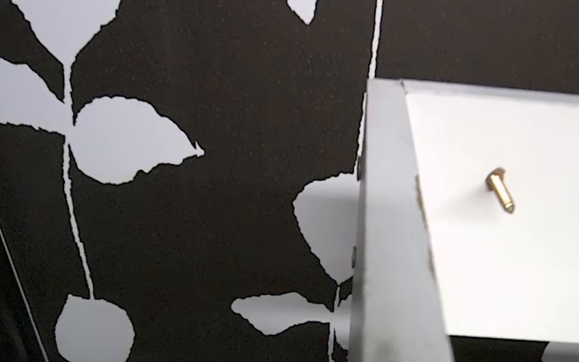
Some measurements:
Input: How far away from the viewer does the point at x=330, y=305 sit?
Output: 44.5 cm
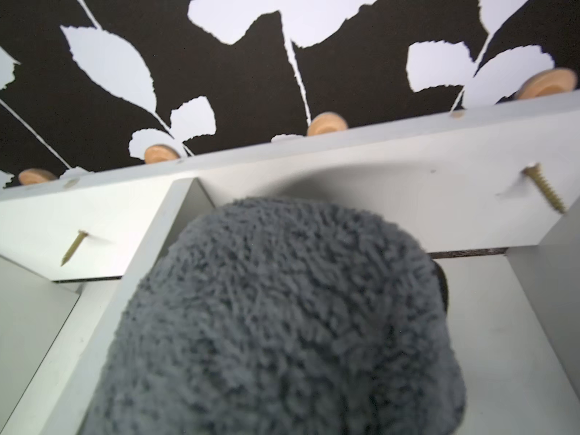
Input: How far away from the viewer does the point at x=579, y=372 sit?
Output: 12.2 cm
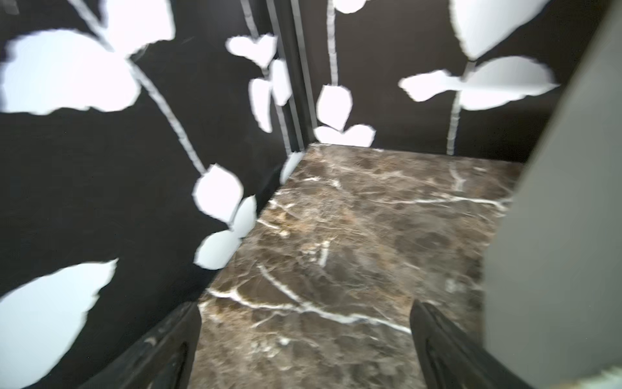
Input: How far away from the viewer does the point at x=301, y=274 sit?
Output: 28.3 cm
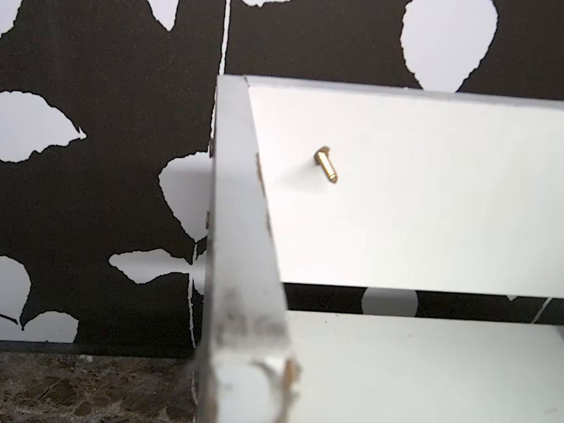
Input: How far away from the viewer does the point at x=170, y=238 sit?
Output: 42.7 cm
